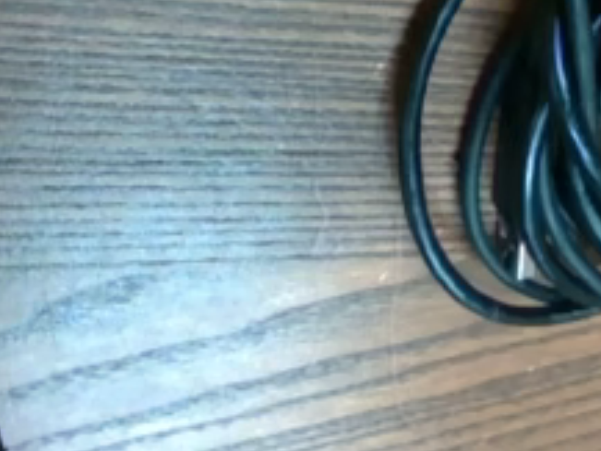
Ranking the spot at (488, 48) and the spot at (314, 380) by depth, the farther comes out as the spot at (314, 380).
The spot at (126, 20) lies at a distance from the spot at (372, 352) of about 3.8 in.
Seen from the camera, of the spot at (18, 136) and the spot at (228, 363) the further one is the spot at (228, 363).
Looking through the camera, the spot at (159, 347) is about 7.8 in away.
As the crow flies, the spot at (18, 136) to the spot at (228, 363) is 2.7 in.
